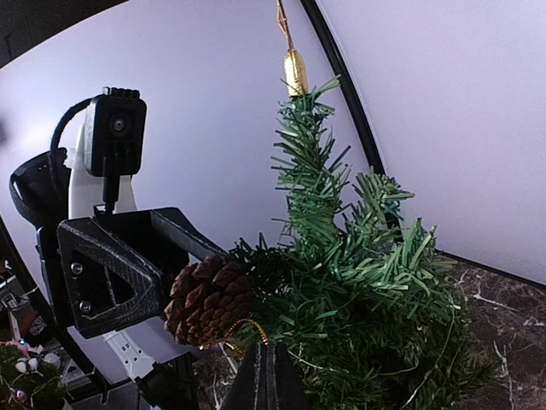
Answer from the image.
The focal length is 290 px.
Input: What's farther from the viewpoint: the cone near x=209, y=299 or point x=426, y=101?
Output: Point x=426, y=101
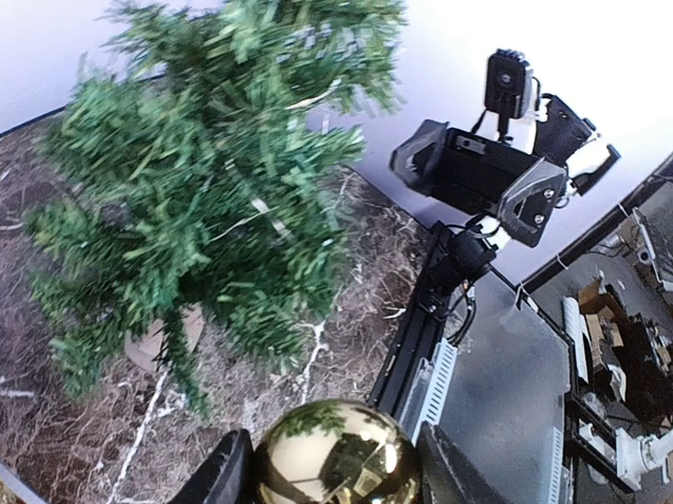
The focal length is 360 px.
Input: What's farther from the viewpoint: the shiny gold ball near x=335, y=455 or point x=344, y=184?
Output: Point x=344, y=184
